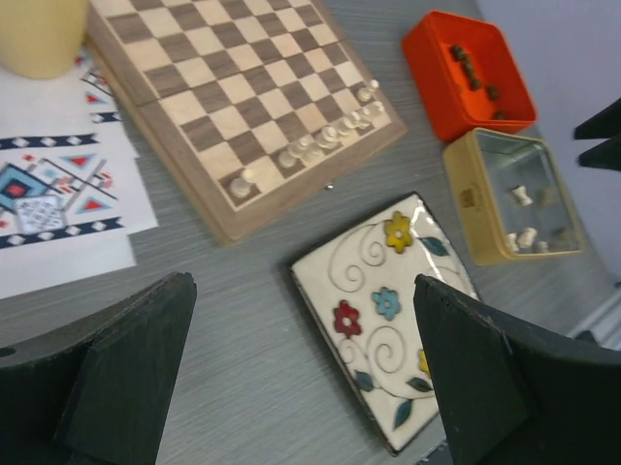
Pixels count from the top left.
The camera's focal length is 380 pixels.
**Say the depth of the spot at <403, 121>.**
The camera is 48.9 centimeters from the spot at <403, 121>.

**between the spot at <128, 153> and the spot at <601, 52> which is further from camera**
That's the spot at <601, 52>.

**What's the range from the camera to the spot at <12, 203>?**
28.1 centimeters.

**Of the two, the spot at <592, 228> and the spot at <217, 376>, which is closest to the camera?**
The nearer one is the spot at <217, 376>.

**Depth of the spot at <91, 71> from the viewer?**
Roughly 33.8 centimeters from the viewpoint.

